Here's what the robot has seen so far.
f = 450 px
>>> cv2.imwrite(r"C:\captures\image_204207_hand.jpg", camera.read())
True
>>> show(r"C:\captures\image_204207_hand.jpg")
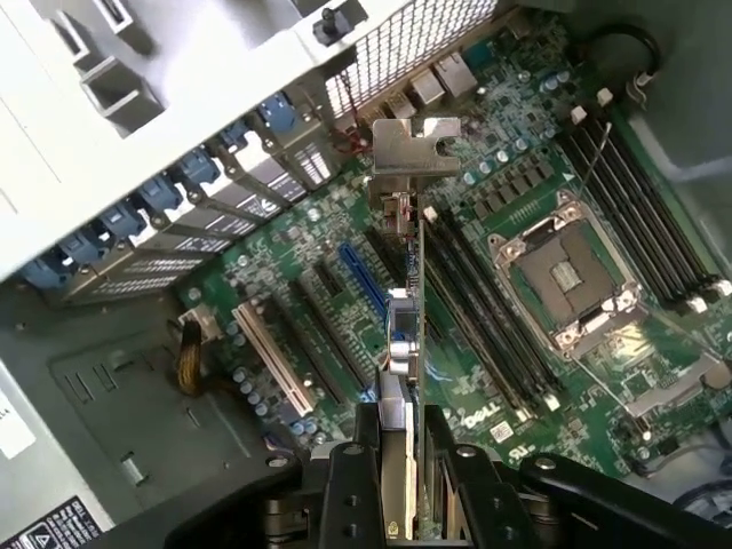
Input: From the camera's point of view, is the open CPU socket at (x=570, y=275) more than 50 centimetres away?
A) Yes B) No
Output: B
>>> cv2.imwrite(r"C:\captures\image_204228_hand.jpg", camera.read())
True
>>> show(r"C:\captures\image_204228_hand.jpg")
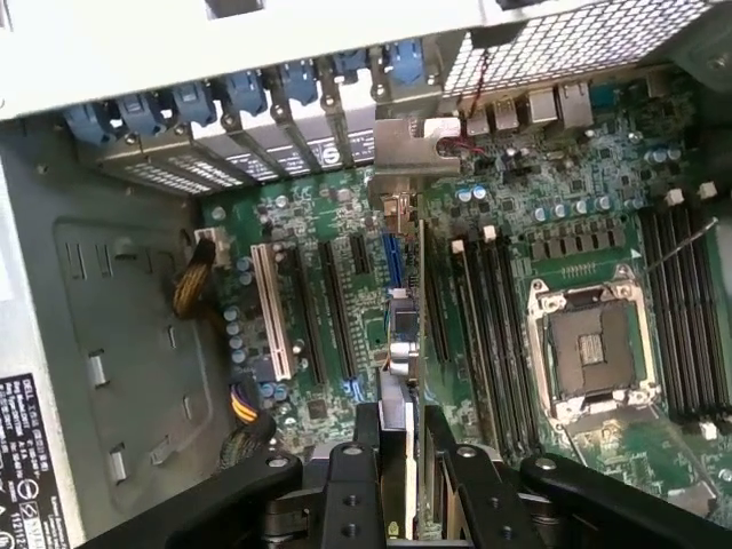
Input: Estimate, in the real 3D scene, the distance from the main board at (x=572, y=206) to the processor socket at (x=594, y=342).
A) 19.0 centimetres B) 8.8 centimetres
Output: B
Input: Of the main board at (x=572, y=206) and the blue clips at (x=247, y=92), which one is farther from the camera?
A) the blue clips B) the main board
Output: B
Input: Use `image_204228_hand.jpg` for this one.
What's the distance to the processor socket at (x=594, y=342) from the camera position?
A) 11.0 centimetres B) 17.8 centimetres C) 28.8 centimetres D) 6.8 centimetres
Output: C
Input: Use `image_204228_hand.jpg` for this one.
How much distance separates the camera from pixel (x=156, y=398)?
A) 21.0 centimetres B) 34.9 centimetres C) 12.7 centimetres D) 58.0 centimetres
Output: A
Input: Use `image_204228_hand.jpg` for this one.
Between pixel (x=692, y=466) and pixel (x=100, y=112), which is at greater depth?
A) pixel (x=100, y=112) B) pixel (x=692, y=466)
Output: B
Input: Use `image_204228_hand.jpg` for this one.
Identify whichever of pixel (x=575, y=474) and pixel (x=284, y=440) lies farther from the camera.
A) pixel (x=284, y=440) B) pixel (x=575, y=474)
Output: A
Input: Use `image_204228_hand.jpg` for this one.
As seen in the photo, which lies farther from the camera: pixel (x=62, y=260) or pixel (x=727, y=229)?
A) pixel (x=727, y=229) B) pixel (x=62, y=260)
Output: A
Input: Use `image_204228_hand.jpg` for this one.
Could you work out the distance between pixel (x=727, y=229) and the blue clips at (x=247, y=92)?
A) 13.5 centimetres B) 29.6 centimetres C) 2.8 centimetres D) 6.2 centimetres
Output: B
